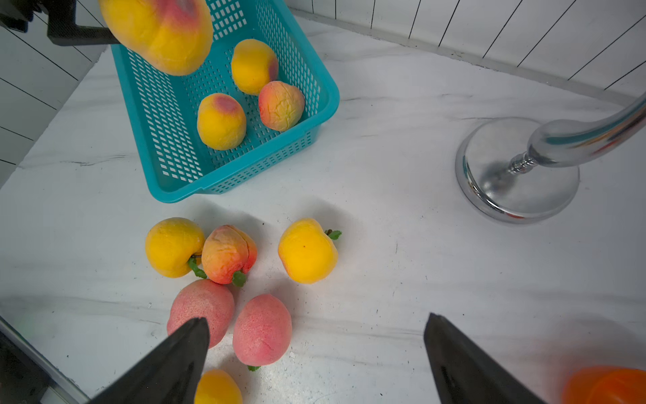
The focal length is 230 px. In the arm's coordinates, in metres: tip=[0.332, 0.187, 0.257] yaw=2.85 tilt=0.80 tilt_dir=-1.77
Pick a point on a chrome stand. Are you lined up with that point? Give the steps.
Chrome stand: pixel (517, 171)
Going straight down, the gripper lands at: (330, 299)
Offset right in the picture ≈ 0.259 m
Offset up in the picture ≈ 0.158 m
Picture right, in the arm's axes = (cos(yaw), sin(yaw)) = (cos(2.85), sin(2.85)) = (-0.958, 0.287)
Picture up, in the arm's axes = (-sin(yaw), cos(yaw)) = (-0.287, -0.958)
Move = offset right × picture right + offset up × picture up = 0.259 × (-0.958, 0.287) + 0.158 × (-0.287, -0.958) = (-0.293, -0.077) m
Target = tip + move = (0.332, 0.187) + (-0.293, -0.077) = (0.039, 0.110) m
Length of the move = √((-0.293)² + (-0.077)²) = 0.303 m
Lined up (within 0.02 m)? 0.303 ≥ 0.02, so no
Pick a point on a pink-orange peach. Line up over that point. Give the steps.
Pink-orange peach: pixel (281, 105)
Going straight down, the gripper lands at: (330, 299)
Offset right in the picture ≈ -0.067 m
Offset up in the picture ≈ 0.249 m
Picture right, in the arm's axes = (cos(yaw), sin(yaw)) = (cos(2.85), sin(2.85)) = (-0.958, 0.287)
Picture up, in the arm's axes = (-sin(yaw), cos(yaw)) = (-0.287, -0.958)
Move = offset right × picture right + offset up × picture up = -0.067 × (-0.958, 0.287) + 0.249 × (-0.287, -0.958) = (-0.007, -0.258) m
Target = tip + move = (0.332, 0.187) + (-0.007, -0.258) = (0.325, -0.071) m
Length of the move = √((-0.007)² + (-0.258)²) = 0.258 m
Lined up before moving (within 0.02 m)? 0.258 ≥ 0.02, so no
